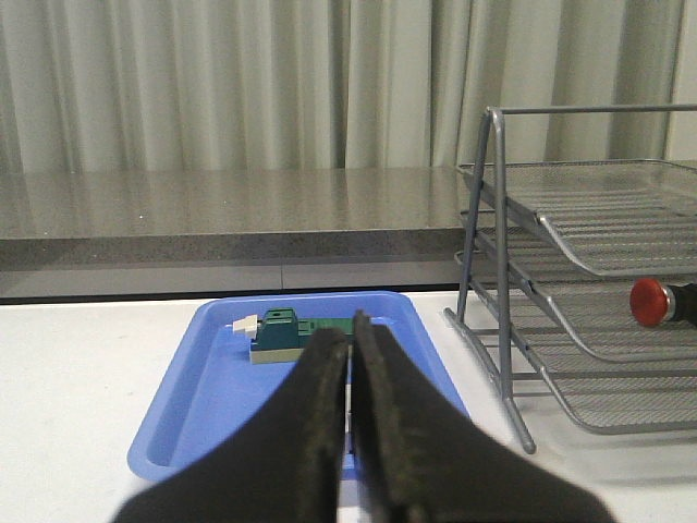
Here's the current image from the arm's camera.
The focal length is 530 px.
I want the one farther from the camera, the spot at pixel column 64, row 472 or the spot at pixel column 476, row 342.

the spot at pixel column 476, row 342

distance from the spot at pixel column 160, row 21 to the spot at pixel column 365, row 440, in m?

1.359 metres

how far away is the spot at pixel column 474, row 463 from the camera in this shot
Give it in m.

0.067 metres

